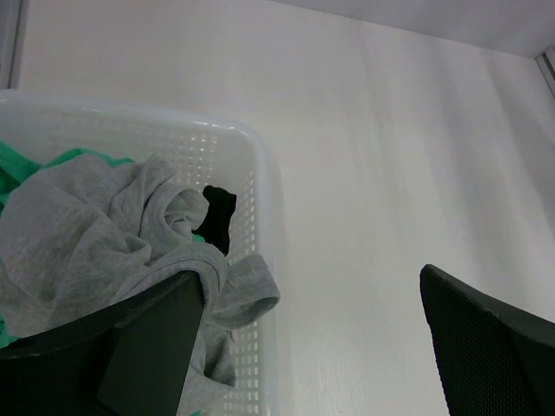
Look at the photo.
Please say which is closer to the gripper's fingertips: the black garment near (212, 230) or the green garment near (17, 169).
The black garment
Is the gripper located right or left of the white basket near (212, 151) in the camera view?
Right
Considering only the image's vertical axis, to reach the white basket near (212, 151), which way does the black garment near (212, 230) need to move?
Up
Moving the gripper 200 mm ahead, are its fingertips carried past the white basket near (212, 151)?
Nope
